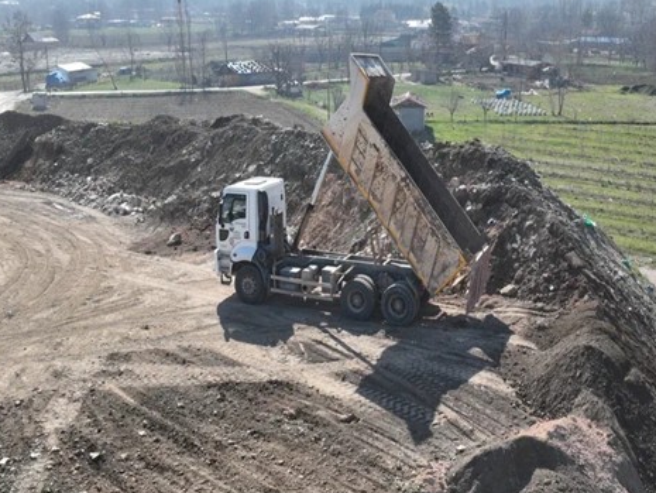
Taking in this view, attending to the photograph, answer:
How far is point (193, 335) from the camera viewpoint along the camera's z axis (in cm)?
1846

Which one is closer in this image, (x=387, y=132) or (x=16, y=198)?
(x=387, y=132)

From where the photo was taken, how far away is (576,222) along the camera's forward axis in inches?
832

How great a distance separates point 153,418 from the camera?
48.6 feet

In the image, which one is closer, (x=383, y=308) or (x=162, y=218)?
(x=383, y=308)

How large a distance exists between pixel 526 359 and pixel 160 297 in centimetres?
986

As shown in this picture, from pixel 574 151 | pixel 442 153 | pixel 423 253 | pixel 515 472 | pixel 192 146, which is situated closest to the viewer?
pixel 515 472

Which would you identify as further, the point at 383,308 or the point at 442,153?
the point at 442,153

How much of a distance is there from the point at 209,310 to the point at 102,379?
3933 mm

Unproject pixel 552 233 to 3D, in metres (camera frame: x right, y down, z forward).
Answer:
(5.43, -0.31, 19.11)

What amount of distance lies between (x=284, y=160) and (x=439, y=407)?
1462 cm

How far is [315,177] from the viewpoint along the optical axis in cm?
2638

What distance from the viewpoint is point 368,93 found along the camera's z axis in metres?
18.0

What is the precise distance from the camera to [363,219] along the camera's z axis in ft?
76.5

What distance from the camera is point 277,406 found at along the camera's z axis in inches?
589

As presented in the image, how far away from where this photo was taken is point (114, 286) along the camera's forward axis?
2235 cm

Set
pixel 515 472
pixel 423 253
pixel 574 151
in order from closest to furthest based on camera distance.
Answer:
pixel 515 472, pixel 423 253, pixel 574 151

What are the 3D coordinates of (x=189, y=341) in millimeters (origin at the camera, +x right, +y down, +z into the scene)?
(-3107, 2127, 18147)

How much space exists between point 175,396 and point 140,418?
0.93 meters

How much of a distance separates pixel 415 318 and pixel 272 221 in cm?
433

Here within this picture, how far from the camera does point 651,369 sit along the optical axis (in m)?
15.8

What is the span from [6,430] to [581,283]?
12294 millimetres

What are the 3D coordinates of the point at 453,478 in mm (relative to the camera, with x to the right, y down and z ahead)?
(1966, 3620, 12453)
